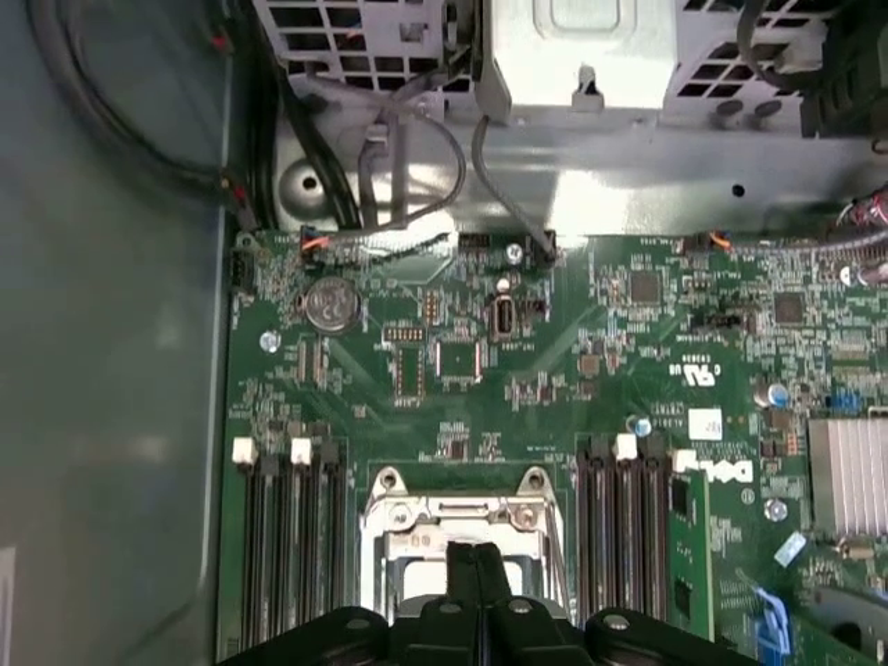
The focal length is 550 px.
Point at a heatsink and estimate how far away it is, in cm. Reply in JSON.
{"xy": [849, 447], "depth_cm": 20.3}
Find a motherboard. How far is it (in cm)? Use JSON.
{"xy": [645, 415], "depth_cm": 21.2}
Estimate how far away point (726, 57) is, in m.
0.205
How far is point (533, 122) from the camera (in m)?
0.147
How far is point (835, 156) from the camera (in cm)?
23.8
